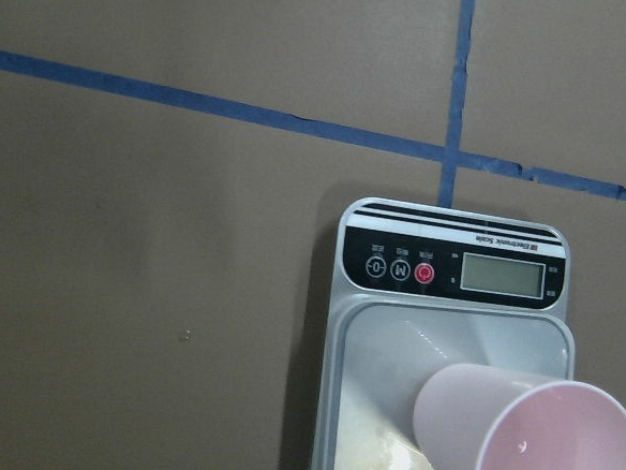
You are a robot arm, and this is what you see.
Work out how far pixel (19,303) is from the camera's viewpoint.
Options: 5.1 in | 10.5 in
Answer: 10.5 in
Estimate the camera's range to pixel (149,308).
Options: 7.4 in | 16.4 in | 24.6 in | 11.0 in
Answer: 11.0 in
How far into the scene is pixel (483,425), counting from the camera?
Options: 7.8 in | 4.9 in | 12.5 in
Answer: 7.8 in
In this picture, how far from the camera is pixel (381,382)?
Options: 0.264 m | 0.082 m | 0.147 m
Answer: 0.264 m
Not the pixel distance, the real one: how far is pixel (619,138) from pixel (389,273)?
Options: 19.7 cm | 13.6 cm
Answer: 19.7 cm
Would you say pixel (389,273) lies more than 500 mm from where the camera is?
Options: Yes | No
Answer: No
